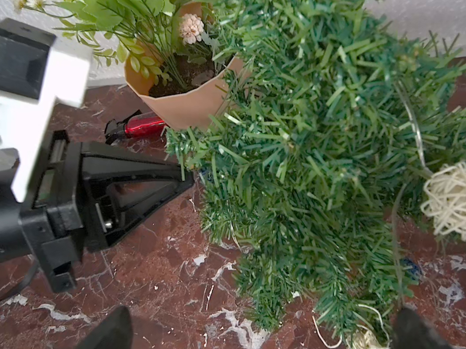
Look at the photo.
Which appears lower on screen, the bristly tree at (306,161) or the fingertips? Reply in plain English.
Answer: The fingertips are lower in the 2D image.
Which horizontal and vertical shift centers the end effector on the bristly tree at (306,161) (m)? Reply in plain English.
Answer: The planar move that aligns the end effector with the bristly tree at (306,161) is 0.024 m to the right and 0.009 m up.
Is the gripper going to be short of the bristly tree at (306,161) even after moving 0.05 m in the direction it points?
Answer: yep
